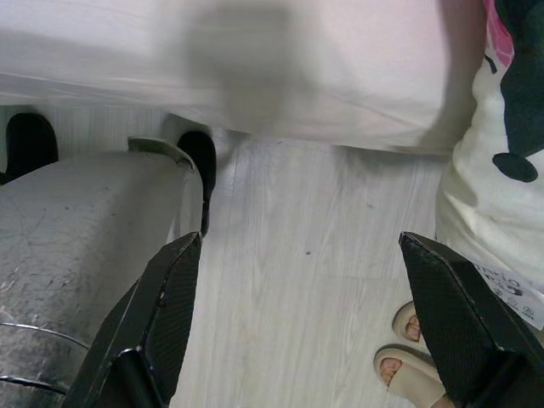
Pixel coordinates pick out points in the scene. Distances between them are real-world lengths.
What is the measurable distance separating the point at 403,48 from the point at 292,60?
56mm

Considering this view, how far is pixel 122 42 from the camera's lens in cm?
16.0

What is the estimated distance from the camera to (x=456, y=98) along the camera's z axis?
18.6 centimetres

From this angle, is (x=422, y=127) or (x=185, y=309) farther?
(x=422, y=127)

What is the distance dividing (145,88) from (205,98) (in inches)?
1.25

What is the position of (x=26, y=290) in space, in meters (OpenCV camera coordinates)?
(-0.076, 0.028, 0.108)

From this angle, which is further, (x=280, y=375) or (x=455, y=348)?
(x=280, y=375)

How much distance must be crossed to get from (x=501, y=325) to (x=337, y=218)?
1.946 feet

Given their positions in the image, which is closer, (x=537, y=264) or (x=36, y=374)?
(x=36, y=374)

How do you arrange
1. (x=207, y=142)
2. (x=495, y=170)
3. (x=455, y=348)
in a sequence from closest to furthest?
1. (x=455, y=348)
2. (x=495, y=170)
3. (x=207, y=142)

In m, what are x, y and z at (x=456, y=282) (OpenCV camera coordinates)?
(0.044, 0.020, 0.081)

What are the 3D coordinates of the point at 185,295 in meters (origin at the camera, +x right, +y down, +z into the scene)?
(-0.023, 0.026, 0.092)

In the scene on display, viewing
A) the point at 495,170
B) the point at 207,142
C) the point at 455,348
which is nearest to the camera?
the point at 455,348

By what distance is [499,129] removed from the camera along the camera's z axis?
16.0 cm

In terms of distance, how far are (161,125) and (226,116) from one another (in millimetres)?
391

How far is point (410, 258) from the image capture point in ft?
0.354

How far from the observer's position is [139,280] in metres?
0.083

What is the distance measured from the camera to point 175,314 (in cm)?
8.4

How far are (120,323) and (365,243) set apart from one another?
64.8 centimetres

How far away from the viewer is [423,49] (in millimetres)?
174

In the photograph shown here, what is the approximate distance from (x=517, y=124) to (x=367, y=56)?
0.075 metres

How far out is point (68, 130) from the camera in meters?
0.555

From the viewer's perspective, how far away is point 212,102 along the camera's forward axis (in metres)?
0.197
